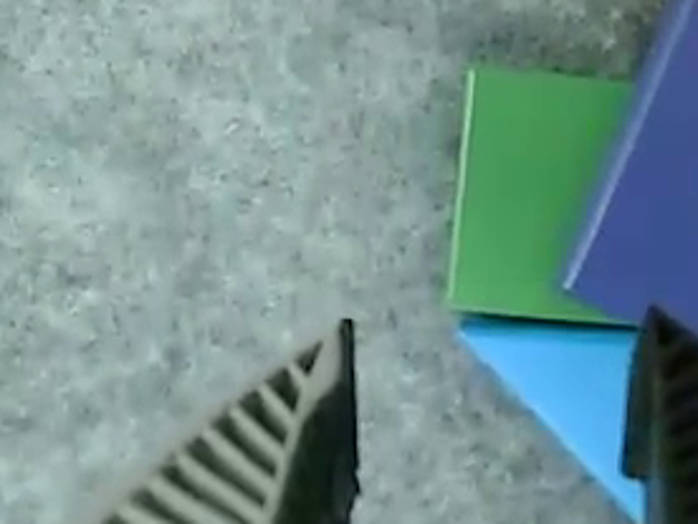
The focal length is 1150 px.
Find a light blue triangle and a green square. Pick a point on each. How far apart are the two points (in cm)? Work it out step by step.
Light blue triangle: pixel (567, 373), depth ≈ 16.2 cm
Green square: pixel (539, 127), depth ≈ 16.2 cm
Difference across the image ≈ 3.5 cm
Depth difference = 16.2 − 16.2 = 0.0 cm
Total distance = √(difference across the image² + depth difference²) = √(3.5² + 0.0²) = 3.5 cm
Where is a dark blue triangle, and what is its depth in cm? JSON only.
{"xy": [691, 236], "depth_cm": 15.3}
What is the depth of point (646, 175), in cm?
15.3
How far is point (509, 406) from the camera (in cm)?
17.2
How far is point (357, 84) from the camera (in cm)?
17.7
